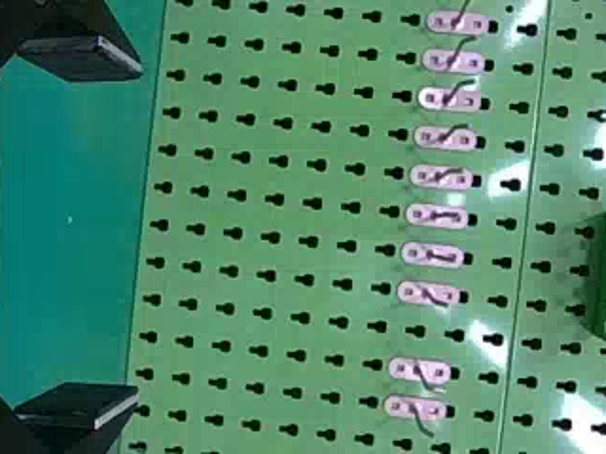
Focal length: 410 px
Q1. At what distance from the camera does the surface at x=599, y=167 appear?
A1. That's 59.7 centimeters.

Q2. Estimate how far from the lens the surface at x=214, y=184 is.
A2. Looks like 67.0 centimeters.

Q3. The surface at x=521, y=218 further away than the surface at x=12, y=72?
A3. yes

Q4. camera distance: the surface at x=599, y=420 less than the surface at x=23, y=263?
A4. no

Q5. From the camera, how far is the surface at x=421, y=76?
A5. About 63.7 centimeters from the camera.

